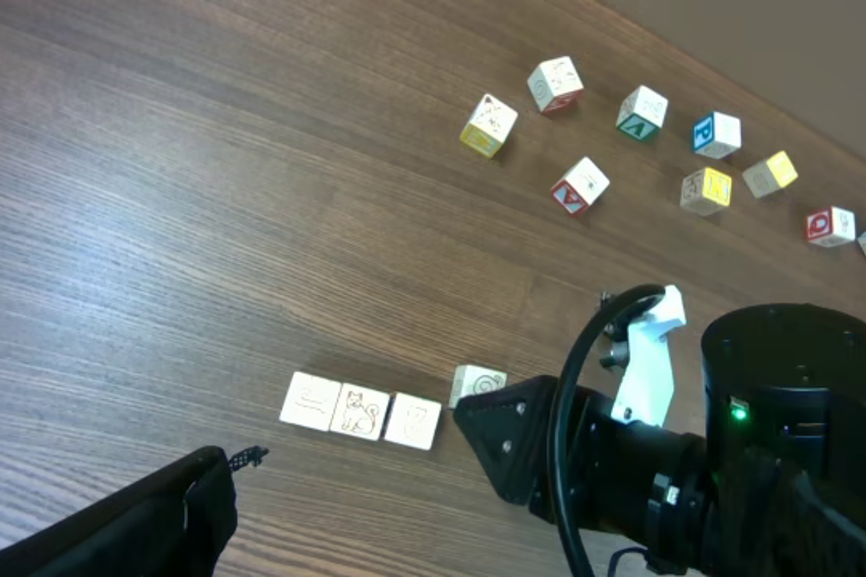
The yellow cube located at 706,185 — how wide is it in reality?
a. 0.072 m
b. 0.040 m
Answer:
b. 0.040 m
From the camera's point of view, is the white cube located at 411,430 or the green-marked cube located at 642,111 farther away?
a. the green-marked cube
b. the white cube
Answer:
a. the green-marked cube
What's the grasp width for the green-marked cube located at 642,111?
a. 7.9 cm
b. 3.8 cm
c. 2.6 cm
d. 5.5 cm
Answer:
b. 3.8 cm
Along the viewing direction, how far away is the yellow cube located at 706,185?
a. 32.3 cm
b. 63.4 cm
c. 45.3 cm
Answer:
c. 45.3 cm
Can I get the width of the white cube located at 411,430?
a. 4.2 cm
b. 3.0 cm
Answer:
b. 3.0 cm
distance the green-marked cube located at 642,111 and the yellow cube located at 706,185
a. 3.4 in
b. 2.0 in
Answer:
a. 3.4 in
